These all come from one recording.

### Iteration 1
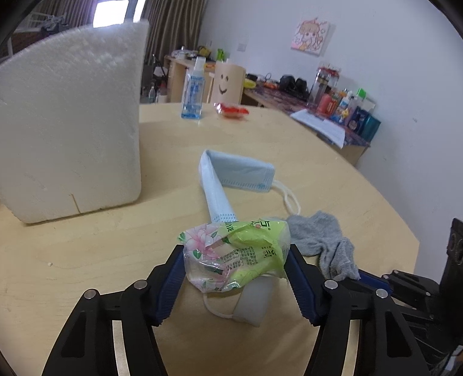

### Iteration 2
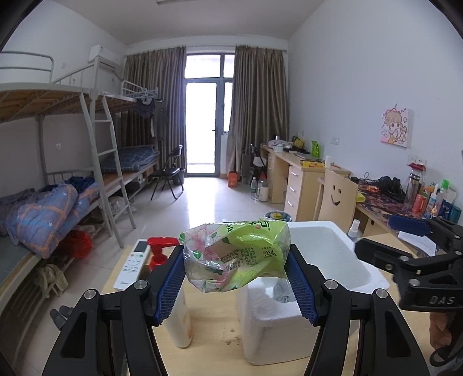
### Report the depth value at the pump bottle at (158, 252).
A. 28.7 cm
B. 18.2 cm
B. 18.2 cm

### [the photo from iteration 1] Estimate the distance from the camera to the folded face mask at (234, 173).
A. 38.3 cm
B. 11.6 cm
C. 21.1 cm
C. 21.1 cm

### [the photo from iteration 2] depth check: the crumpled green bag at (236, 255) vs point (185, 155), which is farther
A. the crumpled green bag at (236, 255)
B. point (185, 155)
B. point (185, 155)

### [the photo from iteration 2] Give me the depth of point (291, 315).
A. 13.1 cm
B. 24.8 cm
A. 13.1 cm

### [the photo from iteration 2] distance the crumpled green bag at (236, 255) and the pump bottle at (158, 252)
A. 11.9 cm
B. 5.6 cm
A. 11.9 cm

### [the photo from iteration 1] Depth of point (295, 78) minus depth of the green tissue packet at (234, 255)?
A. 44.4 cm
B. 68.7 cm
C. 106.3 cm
C. 106.3 cm

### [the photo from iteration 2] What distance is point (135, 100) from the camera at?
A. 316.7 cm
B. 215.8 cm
B. 215.8 cm

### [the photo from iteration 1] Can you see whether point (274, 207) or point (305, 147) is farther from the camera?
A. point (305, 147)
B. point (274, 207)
A. point (305, 147)

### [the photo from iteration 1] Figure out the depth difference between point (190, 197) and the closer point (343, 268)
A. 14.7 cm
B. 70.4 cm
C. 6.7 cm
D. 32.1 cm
C. 6.7 cm

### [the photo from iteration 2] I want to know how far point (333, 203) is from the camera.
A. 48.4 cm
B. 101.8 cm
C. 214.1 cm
B. 101.8 cm

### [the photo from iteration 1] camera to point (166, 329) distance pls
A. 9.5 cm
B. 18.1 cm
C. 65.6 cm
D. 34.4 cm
A. 9.5 cm

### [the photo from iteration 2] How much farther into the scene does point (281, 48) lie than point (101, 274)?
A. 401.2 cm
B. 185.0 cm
B. 185.0 cm

